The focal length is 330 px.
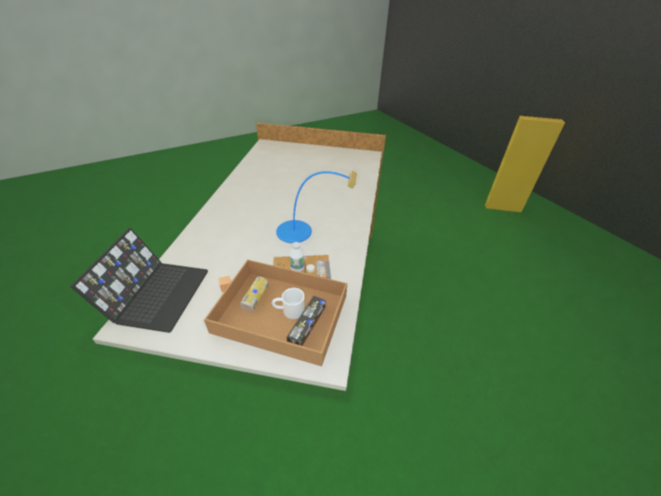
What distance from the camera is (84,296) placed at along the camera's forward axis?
1059 millimetres

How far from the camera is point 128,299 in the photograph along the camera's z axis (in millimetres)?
1193

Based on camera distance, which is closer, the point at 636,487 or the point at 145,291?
the point at 145,291

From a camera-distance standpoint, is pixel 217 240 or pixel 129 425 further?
pixel 129 425

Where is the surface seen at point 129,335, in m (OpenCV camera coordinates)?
(-0.668, 0.289, 1.112)

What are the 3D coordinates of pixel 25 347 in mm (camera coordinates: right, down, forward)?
(-1712, 558, 1878)

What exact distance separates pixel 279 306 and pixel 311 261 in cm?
27.8

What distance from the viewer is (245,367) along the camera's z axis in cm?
103.7

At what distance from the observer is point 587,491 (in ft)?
4.71

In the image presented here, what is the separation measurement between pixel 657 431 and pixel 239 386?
2072mm

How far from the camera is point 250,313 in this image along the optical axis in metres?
1.19

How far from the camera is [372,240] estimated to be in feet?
8.73

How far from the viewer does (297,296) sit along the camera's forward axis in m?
1.20

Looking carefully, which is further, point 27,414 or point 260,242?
point 27,414

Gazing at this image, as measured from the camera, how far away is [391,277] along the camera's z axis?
236.3cm

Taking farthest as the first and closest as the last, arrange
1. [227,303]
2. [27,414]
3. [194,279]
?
[27,414], [194,279], [227,303]

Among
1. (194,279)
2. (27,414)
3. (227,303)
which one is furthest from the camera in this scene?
(27,414)

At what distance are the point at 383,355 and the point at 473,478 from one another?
2.199 feet

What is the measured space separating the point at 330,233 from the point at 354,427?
3.072 feet

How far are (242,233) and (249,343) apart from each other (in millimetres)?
596

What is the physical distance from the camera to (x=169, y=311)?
3.855ft

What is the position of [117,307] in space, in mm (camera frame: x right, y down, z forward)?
(-732, 203, 1152)

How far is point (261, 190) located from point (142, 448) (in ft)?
4.39
